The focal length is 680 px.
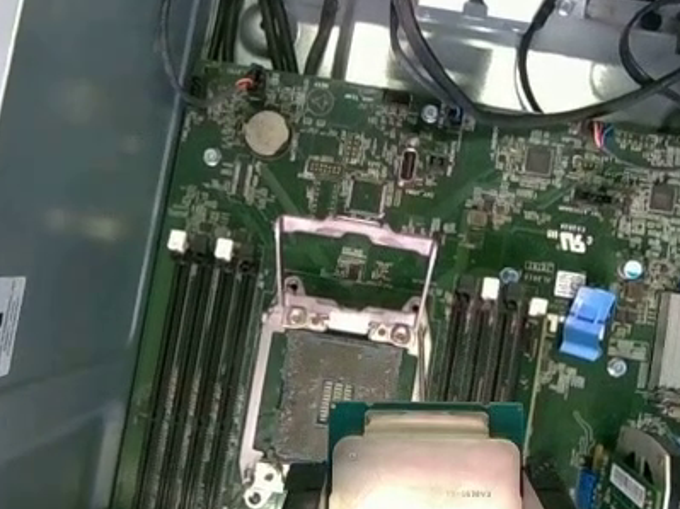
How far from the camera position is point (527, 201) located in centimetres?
29.9

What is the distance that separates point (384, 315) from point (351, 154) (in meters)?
0.074

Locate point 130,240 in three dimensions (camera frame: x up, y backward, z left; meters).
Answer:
(0.006, -0.283, 0.085)

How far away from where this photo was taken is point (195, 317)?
1.004 ft

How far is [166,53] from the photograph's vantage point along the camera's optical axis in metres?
0.274

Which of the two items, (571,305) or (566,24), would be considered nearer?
(571,305)

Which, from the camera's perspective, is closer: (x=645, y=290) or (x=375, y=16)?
(x=645, y=290)

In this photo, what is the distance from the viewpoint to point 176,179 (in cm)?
31.1

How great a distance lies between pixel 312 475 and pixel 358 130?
189 mm

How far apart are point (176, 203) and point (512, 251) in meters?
0.153

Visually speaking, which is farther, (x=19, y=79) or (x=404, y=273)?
(x=404, y=273)

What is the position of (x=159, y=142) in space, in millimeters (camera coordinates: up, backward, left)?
(49, -295, 77)

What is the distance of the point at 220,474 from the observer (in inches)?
12.04

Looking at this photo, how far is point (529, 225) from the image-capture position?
11.76 inches

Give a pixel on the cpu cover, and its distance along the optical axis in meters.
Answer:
(355, 314), 0.297 meters

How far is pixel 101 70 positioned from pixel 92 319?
94 millimetres

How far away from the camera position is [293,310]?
0.301 meters

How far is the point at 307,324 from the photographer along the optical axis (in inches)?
11.87
